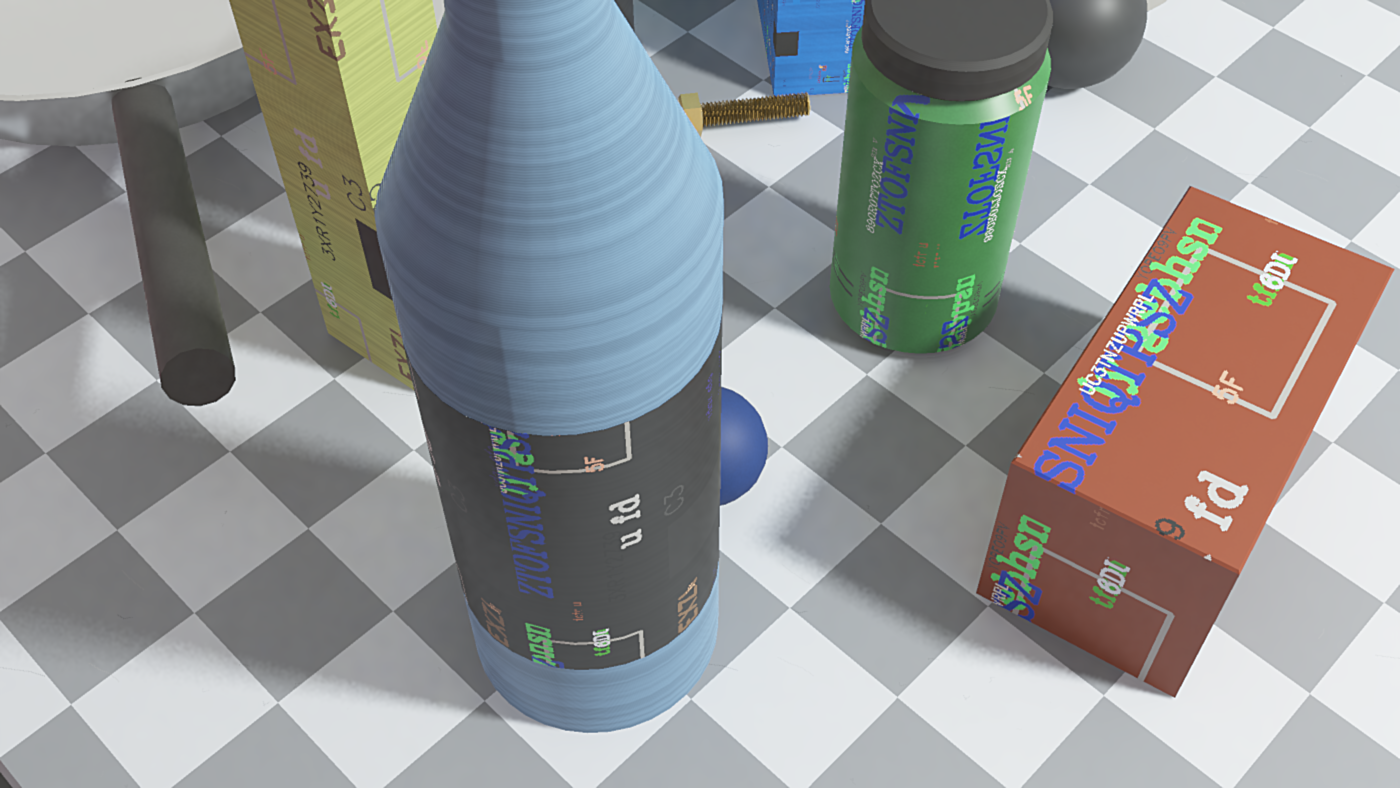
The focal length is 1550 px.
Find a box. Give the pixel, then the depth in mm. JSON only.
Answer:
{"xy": [1176, 436], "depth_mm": 438}

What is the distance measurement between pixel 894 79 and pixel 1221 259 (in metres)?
0.12

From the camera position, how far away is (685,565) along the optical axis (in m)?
0.41

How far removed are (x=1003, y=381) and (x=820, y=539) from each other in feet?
0.31

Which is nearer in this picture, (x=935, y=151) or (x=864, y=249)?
(x=935, y=151)

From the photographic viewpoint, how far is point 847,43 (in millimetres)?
615

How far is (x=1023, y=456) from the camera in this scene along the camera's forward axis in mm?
434

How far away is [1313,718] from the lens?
0.46m

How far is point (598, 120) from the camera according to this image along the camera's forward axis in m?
0.30

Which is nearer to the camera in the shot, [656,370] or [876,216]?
[656,370]

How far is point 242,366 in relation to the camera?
54.9 centimetres

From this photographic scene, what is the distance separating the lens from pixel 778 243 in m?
0.58

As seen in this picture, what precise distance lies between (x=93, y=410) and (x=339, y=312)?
92mm

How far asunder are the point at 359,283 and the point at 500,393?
0.635ft

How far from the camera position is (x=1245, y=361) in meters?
0.46

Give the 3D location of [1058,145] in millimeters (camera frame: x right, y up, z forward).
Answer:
(143, 99, 617)

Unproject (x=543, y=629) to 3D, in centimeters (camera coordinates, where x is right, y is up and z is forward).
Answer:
(-4.2, -6.3, 41.5)

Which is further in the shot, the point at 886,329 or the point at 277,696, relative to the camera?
the point at 886,329
